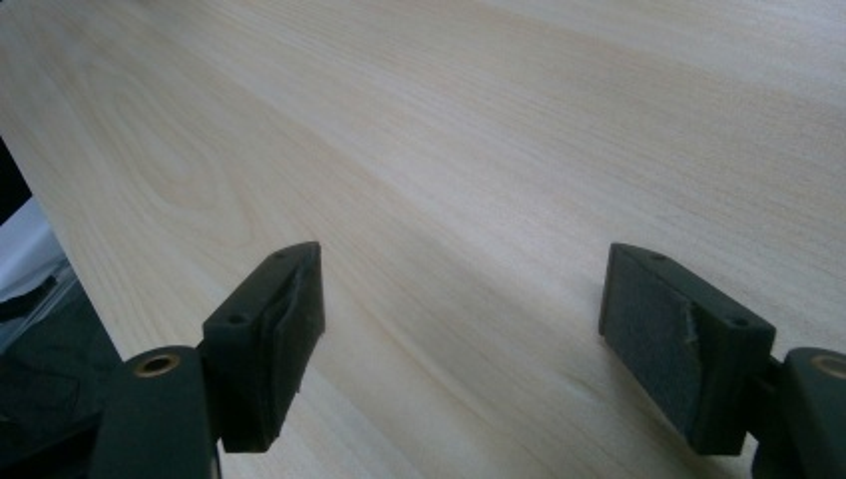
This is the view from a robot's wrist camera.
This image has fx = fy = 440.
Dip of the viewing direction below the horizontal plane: 60 deg
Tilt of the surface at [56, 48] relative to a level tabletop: 0 deg
